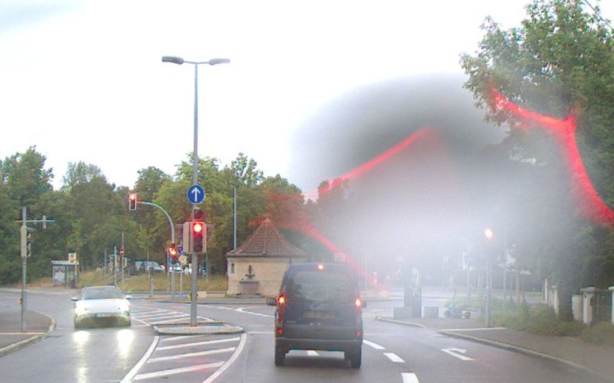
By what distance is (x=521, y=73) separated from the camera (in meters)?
32.5

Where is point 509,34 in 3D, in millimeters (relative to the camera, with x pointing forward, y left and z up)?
(33118, -5690, 4193)

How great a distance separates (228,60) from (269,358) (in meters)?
17.0

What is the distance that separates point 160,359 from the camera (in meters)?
23.0

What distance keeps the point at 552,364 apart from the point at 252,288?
5276cm

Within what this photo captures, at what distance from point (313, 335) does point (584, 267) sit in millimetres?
16954

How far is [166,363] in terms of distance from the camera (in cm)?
2191

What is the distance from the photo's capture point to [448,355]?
2518cm

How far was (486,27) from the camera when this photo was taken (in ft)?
109

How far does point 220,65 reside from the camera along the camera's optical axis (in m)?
38.0

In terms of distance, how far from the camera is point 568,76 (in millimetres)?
31888

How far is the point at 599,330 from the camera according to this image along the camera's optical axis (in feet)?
93.7

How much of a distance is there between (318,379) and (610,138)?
16.8m

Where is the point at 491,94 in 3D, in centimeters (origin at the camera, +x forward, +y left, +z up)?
(3243, -508, 256)

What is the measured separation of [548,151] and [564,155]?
0.44 m

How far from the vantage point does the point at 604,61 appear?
129ft

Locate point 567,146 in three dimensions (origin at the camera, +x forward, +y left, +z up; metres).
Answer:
(31.51, -6.99, 1.13)

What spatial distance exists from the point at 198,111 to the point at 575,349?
16343 mm
